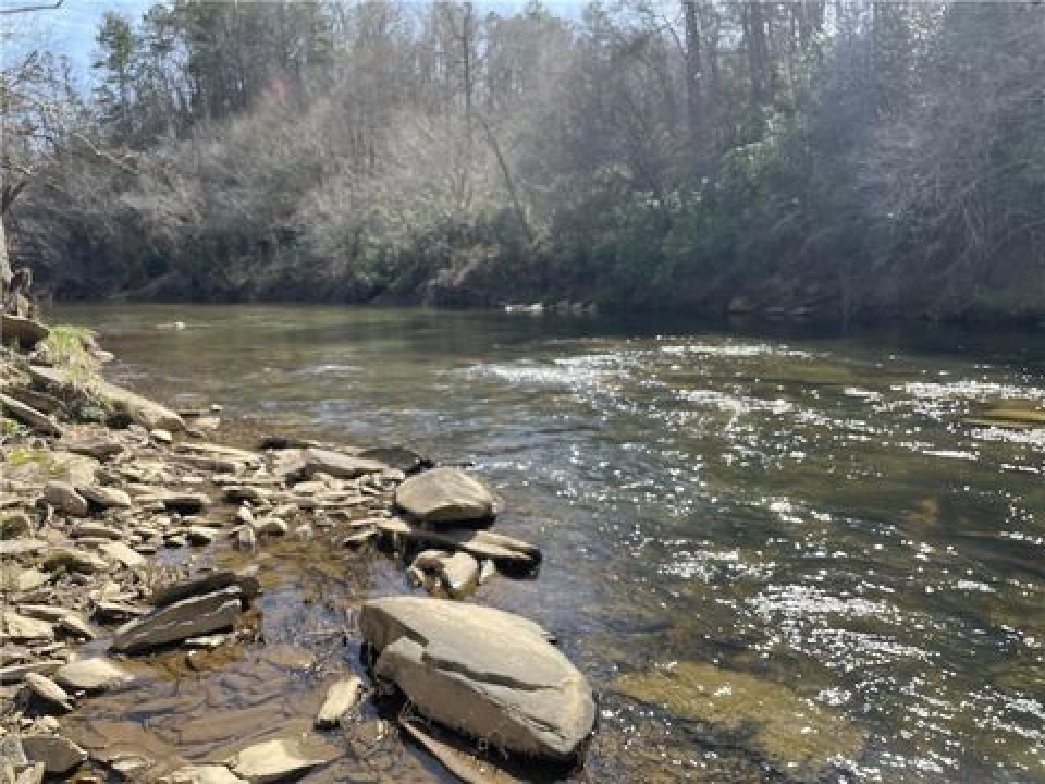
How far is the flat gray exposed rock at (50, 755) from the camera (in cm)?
420.7
